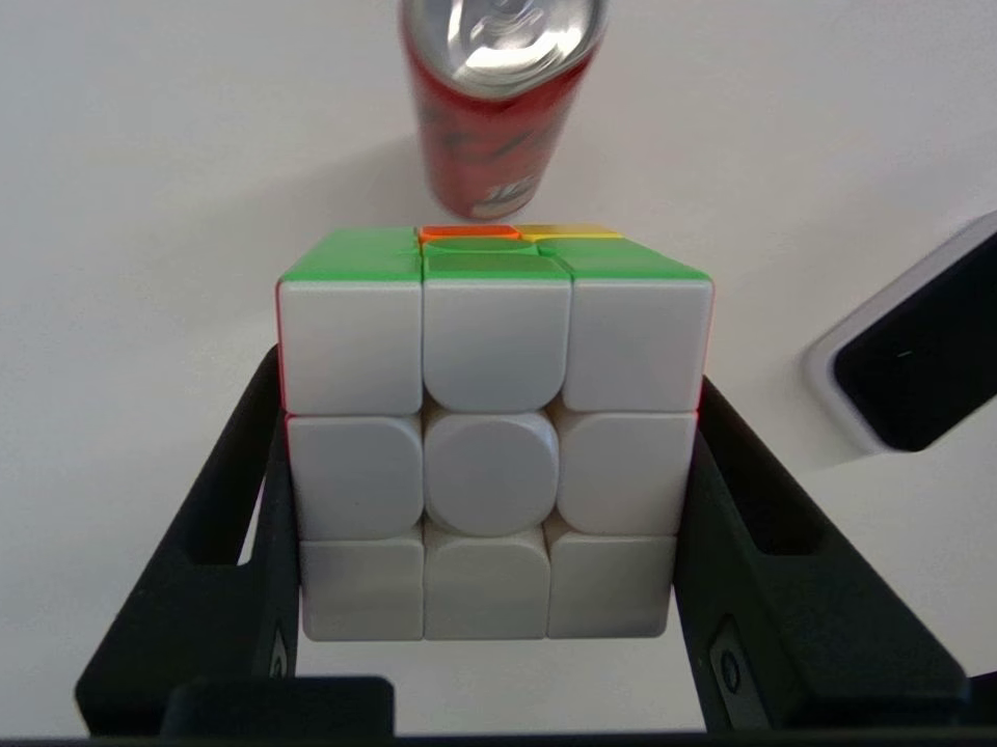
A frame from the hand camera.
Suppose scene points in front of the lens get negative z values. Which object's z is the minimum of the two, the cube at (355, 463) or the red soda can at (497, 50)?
The red soda can
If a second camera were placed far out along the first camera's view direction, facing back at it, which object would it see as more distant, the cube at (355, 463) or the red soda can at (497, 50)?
The cube
